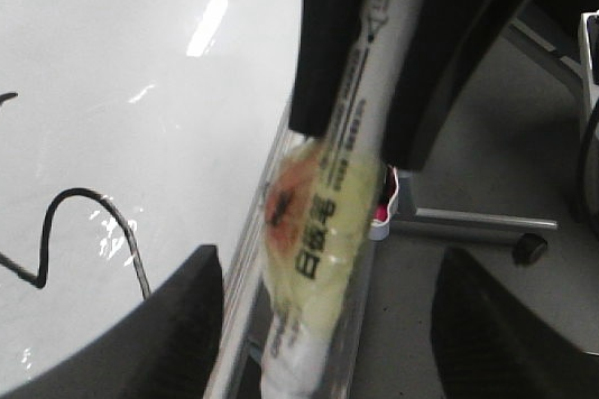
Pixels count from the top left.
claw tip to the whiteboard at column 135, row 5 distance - 10.1 inches
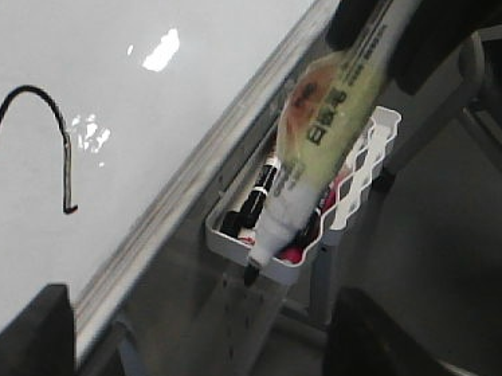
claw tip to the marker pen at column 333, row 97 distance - 4.4 inches
